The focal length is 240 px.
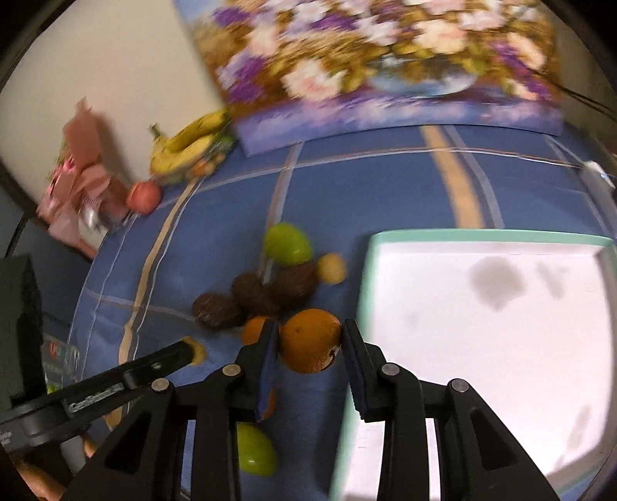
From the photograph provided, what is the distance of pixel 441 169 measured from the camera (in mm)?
217

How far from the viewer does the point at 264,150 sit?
360 millimetres

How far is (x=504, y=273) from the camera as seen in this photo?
15.0 cm

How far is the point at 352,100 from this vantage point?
27.1 centimetres

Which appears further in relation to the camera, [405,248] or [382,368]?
[405,248]

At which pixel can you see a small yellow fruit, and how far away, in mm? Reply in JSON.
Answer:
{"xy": [332, 268], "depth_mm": 192}

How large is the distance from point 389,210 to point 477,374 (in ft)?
0.548

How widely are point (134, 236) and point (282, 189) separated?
14.45 inches

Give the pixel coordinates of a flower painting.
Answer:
(385, 66)

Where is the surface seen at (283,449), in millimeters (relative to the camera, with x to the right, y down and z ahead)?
(-19, 150, 147)

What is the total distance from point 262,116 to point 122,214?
43.9 cm

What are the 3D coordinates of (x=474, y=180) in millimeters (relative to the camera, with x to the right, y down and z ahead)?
(179, -90, 195)

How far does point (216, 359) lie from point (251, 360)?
0.498 ft

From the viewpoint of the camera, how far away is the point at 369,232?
0.705 feet

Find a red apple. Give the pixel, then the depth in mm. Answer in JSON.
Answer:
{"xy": [144, 196], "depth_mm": 396}

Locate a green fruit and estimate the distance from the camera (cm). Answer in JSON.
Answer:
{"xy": [287, 242], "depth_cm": 20.7}

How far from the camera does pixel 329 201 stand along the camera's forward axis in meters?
0.250

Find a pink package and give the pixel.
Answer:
(81, 181)

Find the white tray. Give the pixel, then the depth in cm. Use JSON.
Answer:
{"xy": [482, 331], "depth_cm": 13.9}

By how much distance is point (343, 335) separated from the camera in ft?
0.351

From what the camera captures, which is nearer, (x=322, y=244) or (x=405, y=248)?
(x=405, y=248)

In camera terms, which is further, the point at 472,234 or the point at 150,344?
the point at 150,344

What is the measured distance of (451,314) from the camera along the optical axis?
0.509 feet
